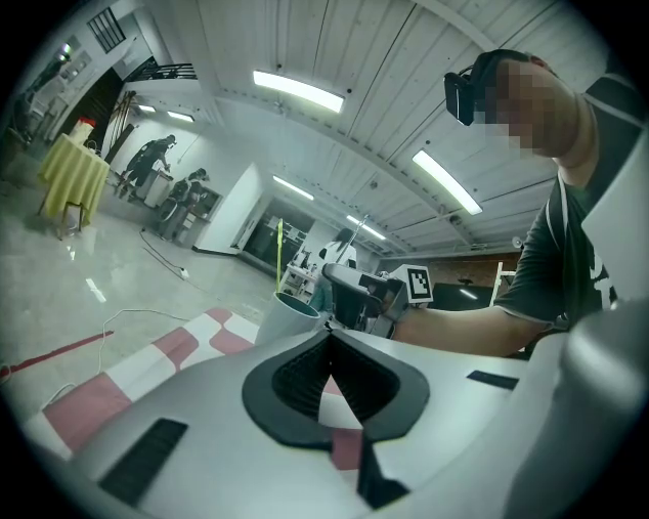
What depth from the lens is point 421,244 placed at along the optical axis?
3782 mm

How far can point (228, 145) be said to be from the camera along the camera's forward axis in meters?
2.721

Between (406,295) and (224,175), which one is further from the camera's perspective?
(224,175)

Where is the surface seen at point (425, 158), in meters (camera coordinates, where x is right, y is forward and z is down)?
(1.095, 1.322, -1.105)

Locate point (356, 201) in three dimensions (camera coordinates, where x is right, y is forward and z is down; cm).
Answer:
(78.5, 359.0, -142.7)

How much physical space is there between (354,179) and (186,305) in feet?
10.782

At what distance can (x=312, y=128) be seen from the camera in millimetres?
1857

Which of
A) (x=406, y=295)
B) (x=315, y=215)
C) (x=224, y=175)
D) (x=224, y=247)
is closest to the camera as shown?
(x=406, y=295)

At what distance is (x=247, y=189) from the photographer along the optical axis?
3329 mm

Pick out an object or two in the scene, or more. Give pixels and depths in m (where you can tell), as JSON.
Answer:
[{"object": "yellow-green stick", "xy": [279, 234]}, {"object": "cup", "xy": [292, 313], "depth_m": 0.177}]

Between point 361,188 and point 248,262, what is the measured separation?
3.670 m

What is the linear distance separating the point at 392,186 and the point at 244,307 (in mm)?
3077

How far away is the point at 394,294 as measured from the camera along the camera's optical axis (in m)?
0.226

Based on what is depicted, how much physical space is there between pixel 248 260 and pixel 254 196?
1862mm

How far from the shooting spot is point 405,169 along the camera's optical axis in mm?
1995

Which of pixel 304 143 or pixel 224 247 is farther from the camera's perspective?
pixel 224 247

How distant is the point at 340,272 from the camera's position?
236 mm

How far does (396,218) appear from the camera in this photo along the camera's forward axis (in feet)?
11.187
